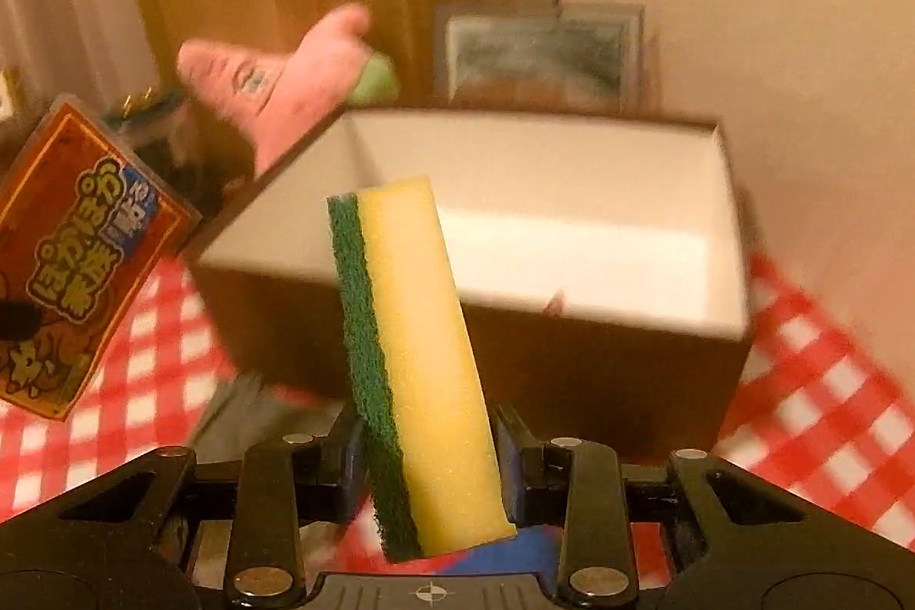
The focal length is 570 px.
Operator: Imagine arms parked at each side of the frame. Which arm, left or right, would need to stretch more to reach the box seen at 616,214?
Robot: Left
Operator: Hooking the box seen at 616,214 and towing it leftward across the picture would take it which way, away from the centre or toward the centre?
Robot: Toward the centre
